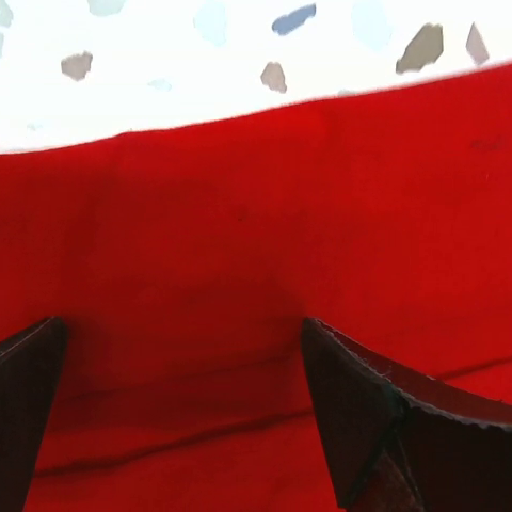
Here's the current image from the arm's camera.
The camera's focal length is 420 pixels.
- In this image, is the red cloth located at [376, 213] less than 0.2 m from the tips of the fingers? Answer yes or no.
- Yes.
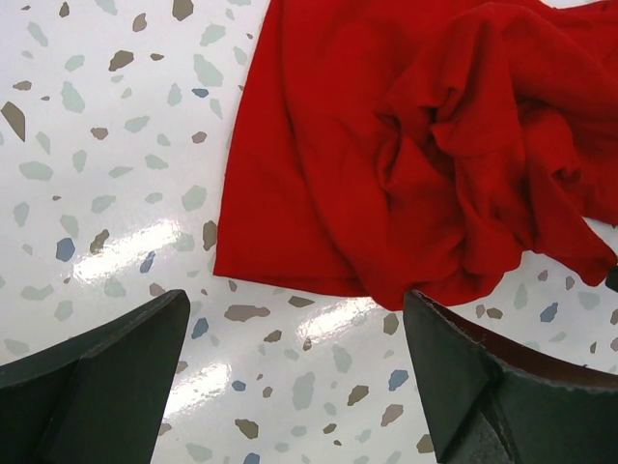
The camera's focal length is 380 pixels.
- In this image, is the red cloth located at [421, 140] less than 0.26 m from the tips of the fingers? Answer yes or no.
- Yes.
